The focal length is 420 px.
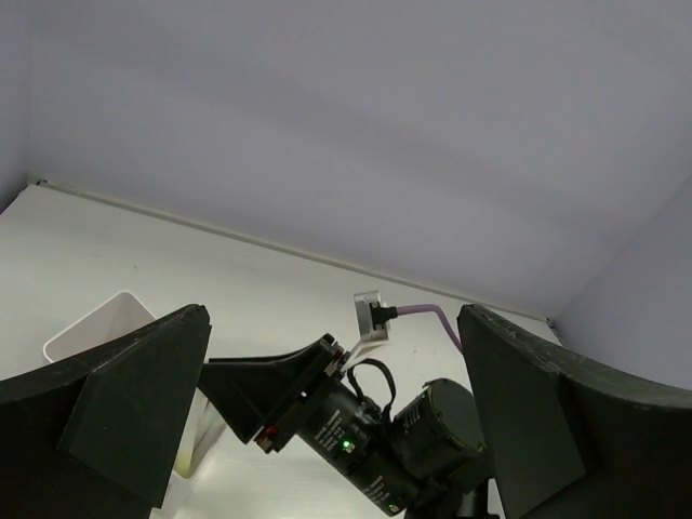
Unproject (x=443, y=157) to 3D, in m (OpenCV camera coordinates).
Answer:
(0.171, -0.195, 0.762)

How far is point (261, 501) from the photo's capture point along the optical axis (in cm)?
41.9

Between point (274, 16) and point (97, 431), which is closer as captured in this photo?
point (97, 431)

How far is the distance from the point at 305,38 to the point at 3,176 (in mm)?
488

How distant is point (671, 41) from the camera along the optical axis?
687 millimetres

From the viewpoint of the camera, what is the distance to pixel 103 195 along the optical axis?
28.27 inches

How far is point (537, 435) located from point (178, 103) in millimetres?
692

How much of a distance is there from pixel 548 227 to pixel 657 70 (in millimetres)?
328

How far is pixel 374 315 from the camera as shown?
0.340m

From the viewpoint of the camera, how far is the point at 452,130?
73.3 cm

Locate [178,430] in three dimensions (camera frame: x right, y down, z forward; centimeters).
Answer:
(-5.0, 4.9, 12.5)

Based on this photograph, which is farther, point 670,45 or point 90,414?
point 670,45

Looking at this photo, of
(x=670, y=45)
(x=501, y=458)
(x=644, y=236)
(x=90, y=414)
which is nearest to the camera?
(x=90, y=414)

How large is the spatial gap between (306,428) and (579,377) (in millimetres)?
265

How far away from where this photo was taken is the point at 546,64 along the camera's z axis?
68.3 centimetres

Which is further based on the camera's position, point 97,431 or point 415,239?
point 415,239

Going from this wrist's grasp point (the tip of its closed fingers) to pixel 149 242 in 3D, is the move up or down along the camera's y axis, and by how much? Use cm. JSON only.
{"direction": "up", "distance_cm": 5.1}

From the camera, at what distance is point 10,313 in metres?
0.459

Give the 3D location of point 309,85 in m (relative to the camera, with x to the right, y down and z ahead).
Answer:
(-0.061, -0.279, 0.654)

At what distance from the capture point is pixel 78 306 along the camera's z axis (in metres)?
0.503

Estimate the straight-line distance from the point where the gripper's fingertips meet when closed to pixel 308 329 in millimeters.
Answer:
506

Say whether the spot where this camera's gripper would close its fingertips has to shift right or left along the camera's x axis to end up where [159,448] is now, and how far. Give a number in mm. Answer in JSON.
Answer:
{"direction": "left", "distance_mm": 45}

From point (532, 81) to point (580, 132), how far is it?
151 mm

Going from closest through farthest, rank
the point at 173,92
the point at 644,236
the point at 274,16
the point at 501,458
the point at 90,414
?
the point at 90,414
the point at 501,458
the point at 274,16
the point at 173,92
the point at 644,236

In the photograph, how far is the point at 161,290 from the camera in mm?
580

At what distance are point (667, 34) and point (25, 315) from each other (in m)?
0.999

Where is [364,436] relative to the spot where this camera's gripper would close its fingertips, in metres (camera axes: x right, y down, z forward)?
(0.018, 0.109, 0.160)
